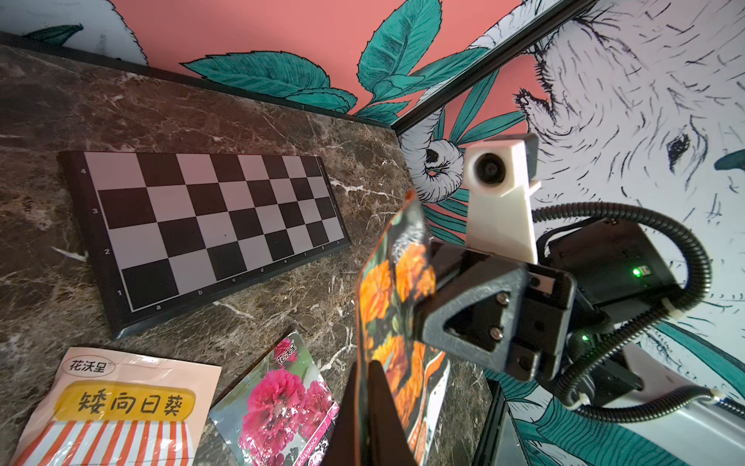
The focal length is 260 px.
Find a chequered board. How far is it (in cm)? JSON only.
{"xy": [210, 225], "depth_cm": 26.4}
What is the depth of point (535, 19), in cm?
54.1
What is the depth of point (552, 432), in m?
0.664
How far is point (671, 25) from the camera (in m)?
0.450
